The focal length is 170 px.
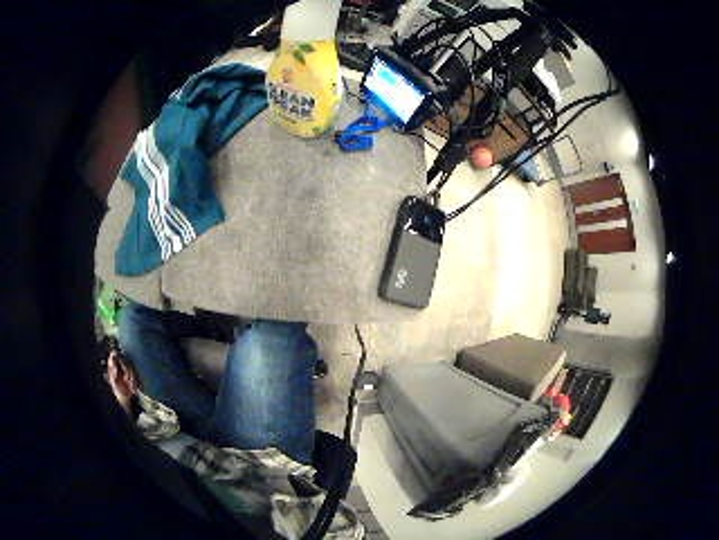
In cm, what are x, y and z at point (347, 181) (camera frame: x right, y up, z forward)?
(-2.4, 10.7, 21.7)

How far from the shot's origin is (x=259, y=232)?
182 millimetres

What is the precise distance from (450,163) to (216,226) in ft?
1.135

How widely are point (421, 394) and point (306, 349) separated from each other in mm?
600

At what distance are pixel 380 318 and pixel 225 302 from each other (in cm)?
19.7

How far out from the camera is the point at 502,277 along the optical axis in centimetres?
108.6

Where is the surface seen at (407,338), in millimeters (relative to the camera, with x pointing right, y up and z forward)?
(239, -438, 877)

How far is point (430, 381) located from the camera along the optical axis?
2.172 feet

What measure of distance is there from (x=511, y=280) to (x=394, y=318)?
57.99 inches

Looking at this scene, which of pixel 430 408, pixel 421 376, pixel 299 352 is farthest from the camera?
pixel 421 376

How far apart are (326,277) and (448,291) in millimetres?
953

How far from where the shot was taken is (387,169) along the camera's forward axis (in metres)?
0.235

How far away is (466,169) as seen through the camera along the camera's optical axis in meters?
1.095

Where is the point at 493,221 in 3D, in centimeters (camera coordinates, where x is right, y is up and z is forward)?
(100.9, 30.3, 111.3)

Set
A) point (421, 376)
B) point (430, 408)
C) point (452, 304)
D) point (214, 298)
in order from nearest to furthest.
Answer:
point (214, 298), point (430, 408), point (421, 376), point (452, 304)

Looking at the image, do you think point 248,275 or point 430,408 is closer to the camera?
point 248,275

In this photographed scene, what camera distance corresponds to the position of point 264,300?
0.178 m

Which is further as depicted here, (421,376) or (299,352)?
(421,376)

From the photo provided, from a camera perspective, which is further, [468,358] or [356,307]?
[468,358]

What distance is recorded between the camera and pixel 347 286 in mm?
208

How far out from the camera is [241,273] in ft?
0.566

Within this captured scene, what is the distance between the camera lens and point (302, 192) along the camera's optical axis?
19.9cm

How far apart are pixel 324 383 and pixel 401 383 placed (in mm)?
394
